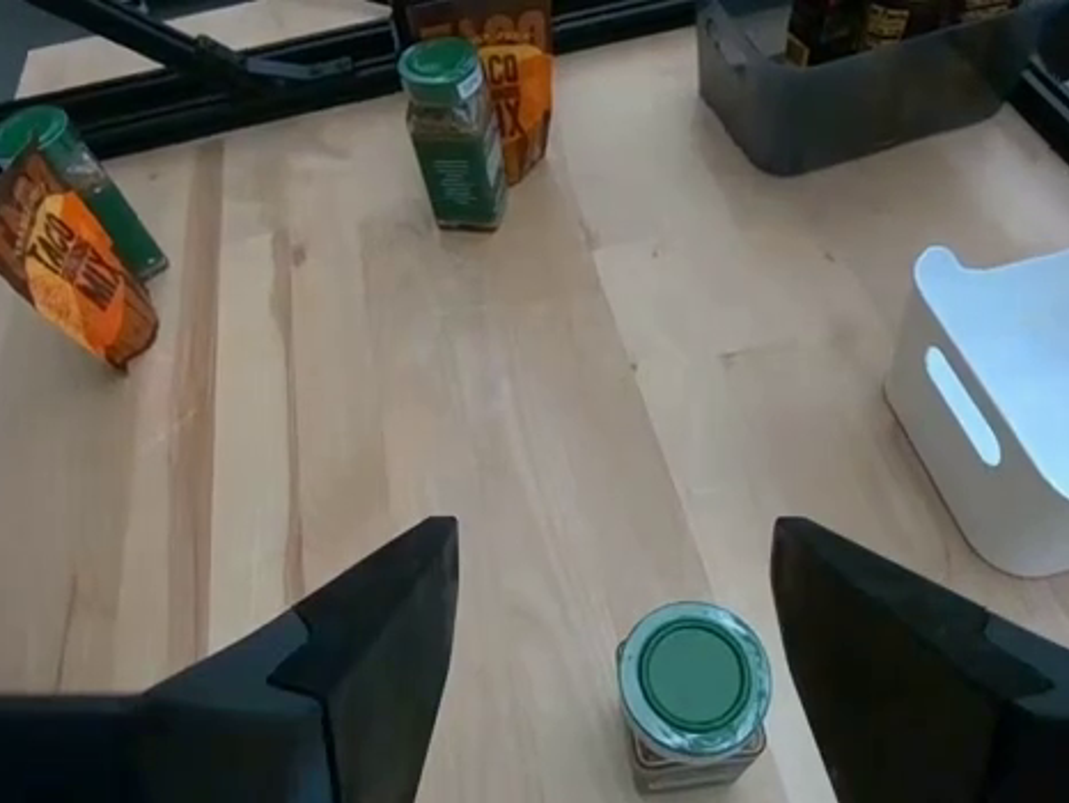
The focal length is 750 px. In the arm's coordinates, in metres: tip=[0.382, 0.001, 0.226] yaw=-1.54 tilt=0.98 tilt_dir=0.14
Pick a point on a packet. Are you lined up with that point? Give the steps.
Packet: pixel (44, 242)
Spot straight below the gripper: (652, 729)
Gap right in the picture ≈ -0.300 m
Gap up in the picture ≈ 0.249 m
Picture right, in the arm's axes = (cos(yaw), sin(yaw)) = (cos(-1.54), sin(-1.54)) = (0.031, -1.000)
Picture up, in the arm's axes = (-sin(yaw), cos(yaw)) = (1.000, 0.031)
Move = gap right × picture right + gap up × picture up = -0.300 × (0.031, -1.000) + 0.249 × (1.000, 0.031) = (0.240, 0.308) m
Goal = tip + move = (0.382, 0.001) + (0.240, 0.308) = (0.622, 0.309) m
Length of the move = √(0.240² + 0.308²) = 0.390 m
Lined up (within 0.02 m)? 0.390 ≥ 0.02, so no
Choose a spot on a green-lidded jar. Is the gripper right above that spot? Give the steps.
Green-lidded jar: pixel (453, 118)
Spot straight below the gripper: (652, 729)
Gap right in the picture ≈ -0.085 m
Gap up in the picture ≈ 0.320 m
Picture right, in the arm's axes = (cos(yaw), sin(yaw)) = (cos(-1.54), sin(-1.54)) = (0.031, -1.000)
Picture up, in the arm's axes = (-sin(yaw), cos(yaw)) = (1.000, 0.031)
Move = gap right × picture right + gap up × picture up = -0.085 × (0.031, -1.000) + 0.320 × (1.000, 0.031) = (0.317, 0.095) m
Goal = tip + move = (0.382, 0.001) + (0.317, 0.095) = (0.699, 0.096) m
Length of the move = √(0.317² + 0.095²) = 0.331 m
Lined up (within 0.02 m)? 0.331 ≥ 0.02, so no
